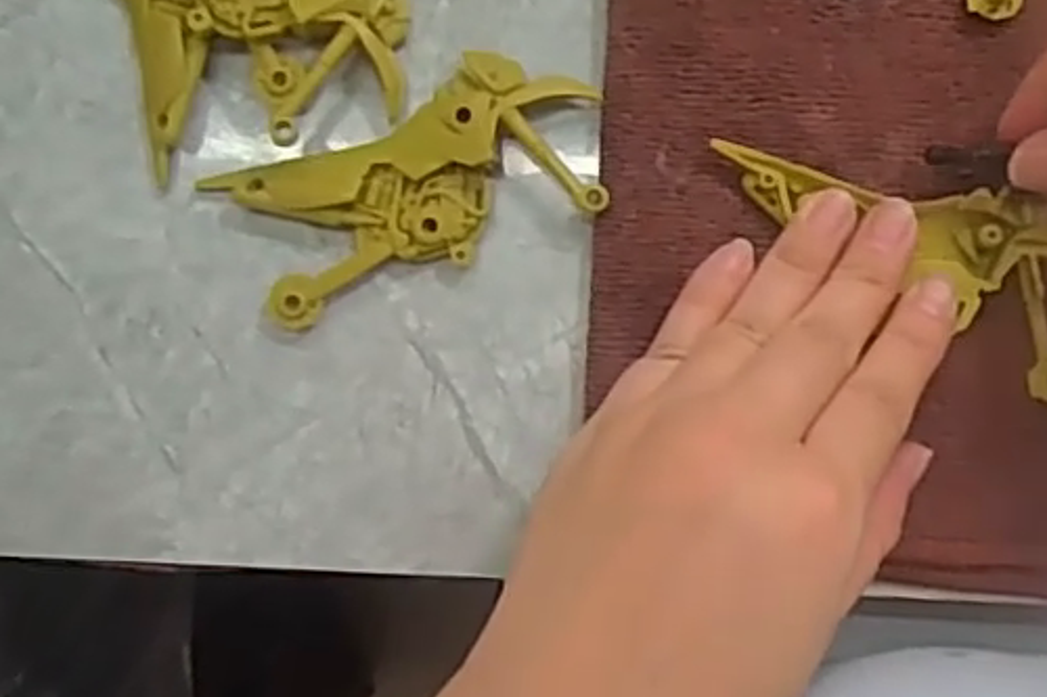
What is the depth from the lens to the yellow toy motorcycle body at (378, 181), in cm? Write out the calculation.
Edges: (268, 216), (592, 87)
Real span across the line of sight: about 9.2 cm
Span in the image = sqrt((592 - 268)^2 + (216 - 87)^2) = 349 px
Focal length: about 1200 px
Depth = focal length * real span / span in the image = 1200 * 9.2 / 349 = 31.6 cm
